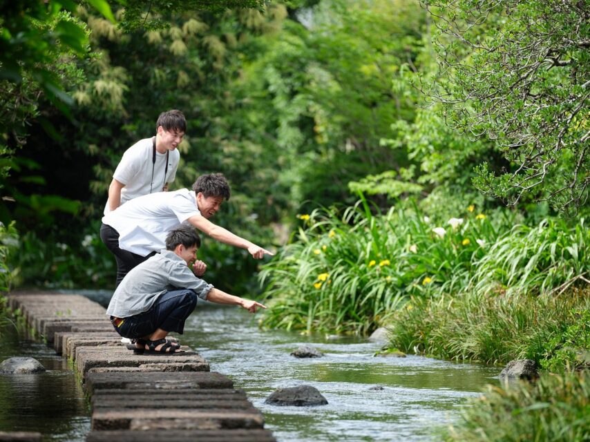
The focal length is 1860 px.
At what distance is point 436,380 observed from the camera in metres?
14.4

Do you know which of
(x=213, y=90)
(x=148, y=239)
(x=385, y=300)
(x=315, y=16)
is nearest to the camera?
(x=148, y=239)

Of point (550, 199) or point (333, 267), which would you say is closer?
point (550, 199)

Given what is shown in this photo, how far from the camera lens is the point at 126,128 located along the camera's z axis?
101 ft

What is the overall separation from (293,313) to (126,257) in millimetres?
9905

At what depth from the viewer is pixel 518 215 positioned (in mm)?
25047

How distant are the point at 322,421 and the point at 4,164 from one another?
2.84 m

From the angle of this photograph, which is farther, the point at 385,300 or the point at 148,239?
the point at 385,300

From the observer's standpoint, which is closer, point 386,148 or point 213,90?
point 213,90

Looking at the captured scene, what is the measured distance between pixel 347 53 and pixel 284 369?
25.1 metres

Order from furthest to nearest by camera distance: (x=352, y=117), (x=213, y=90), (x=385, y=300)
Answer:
(x=352, y=117)
(x=213, y=90)
(x=385, y=300)

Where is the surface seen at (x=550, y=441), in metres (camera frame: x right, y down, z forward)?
(1.12, 0.97, 8.16)

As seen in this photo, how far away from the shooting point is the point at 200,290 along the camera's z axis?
13.3m

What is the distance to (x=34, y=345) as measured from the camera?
752 inches

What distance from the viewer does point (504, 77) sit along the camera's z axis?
47.3 feet

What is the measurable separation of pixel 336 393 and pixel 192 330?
10822mm

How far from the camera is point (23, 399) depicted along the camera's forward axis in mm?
12445

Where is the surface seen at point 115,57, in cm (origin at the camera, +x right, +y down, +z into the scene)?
(-312, -283, 3231)

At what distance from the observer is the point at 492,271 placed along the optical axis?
1992 centimetres

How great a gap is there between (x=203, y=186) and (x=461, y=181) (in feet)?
44.8

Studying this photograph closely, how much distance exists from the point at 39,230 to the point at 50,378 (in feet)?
63.5

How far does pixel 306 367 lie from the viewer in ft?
52.7

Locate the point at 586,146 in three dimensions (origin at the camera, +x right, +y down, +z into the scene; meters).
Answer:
(2.27, -0.58, 14.49)
